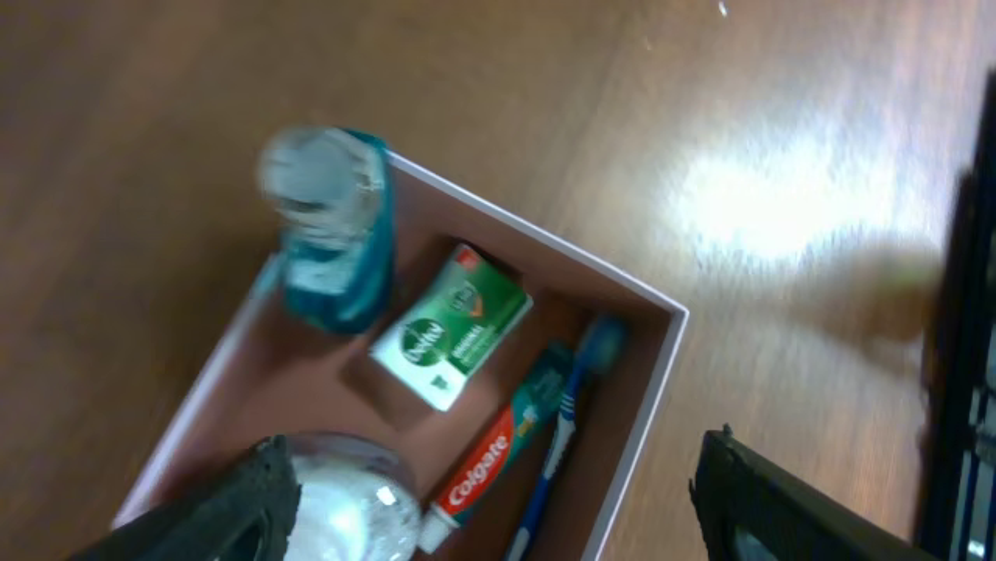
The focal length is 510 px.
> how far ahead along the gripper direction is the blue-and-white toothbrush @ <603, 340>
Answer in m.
0.201 meters or so.
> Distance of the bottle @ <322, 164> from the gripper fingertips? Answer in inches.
4.0 inches.
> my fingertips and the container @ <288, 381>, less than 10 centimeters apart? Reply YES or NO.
NO.
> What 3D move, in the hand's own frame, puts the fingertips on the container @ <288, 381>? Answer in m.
In the gripper frame, the offset from the fingertips to the container @ <288, 381> is 0.126 meters to the left, 0.114 meters down and 0.173 meters forward.
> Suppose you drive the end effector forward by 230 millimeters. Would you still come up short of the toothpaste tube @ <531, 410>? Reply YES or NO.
NO.
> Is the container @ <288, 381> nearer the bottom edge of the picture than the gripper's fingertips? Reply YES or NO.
NO.
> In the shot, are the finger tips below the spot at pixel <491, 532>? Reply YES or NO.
NO.
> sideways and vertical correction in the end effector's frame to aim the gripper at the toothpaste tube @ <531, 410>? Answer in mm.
The sideways and vertical offset from the gripper's axis to the toothpaste tube @ <531, 410> is 20 millimeters to the right and 135 millimeters down.
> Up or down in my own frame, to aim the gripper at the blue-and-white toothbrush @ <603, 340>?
For pointing at the blue-and-white toothbrush @ <603, 340>, the required vertical shift in the end effector's frame is down.
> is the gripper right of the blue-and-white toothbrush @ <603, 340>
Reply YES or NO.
NO.
